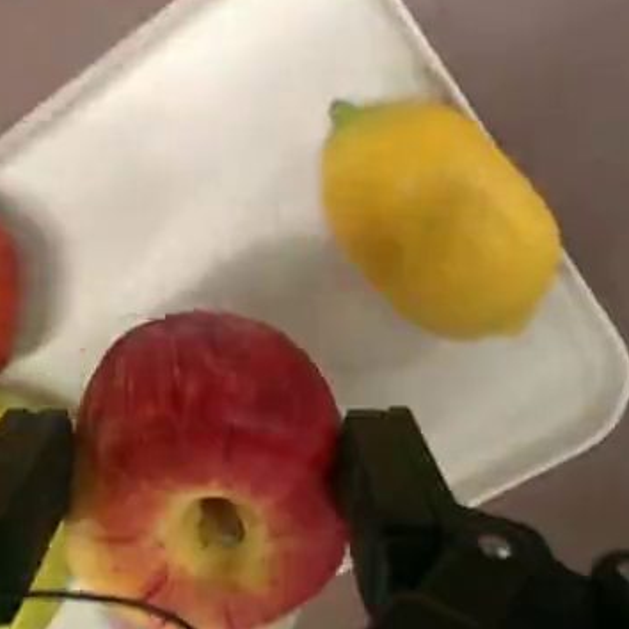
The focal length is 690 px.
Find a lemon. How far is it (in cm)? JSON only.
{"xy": [434, 214], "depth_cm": 20.2}
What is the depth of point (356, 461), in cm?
12.2
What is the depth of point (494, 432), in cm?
26.8
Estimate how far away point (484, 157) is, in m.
0.21
